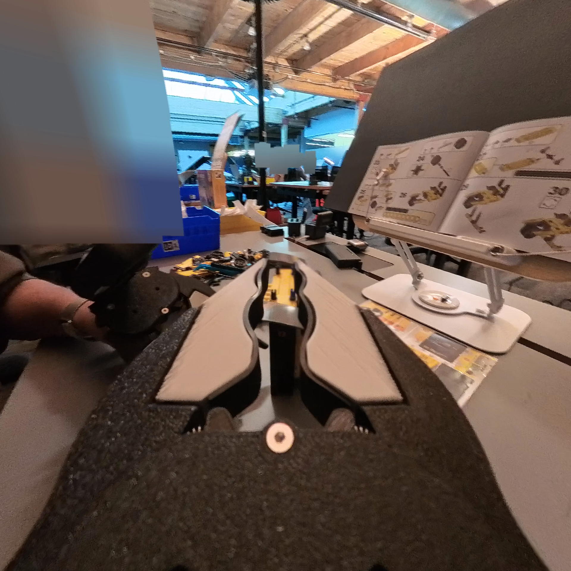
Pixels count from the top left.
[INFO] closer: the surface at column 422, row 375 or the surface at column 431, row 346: surface at column 422, row 375
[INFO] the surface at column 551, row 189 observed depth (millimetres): 231
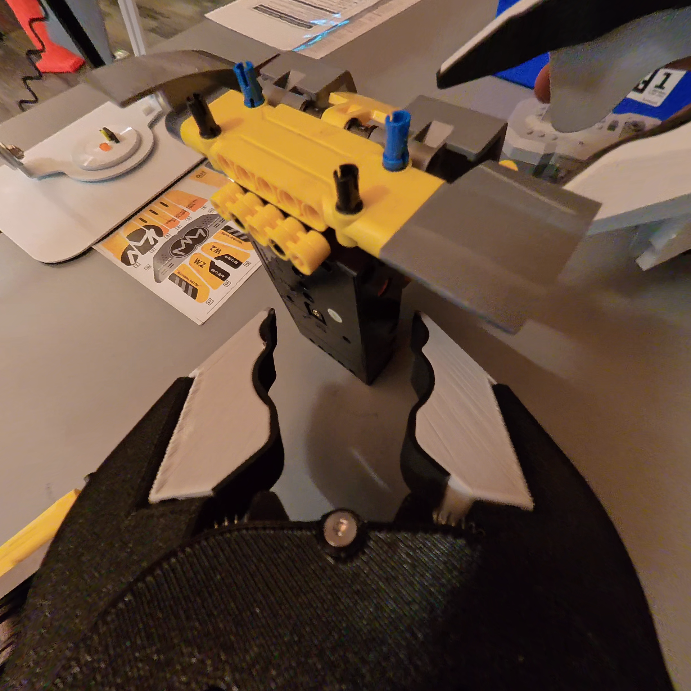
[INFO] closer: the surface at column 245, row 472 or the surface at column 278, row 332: surface at column 245, row 472
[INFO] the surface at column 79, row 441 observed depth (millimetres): 168
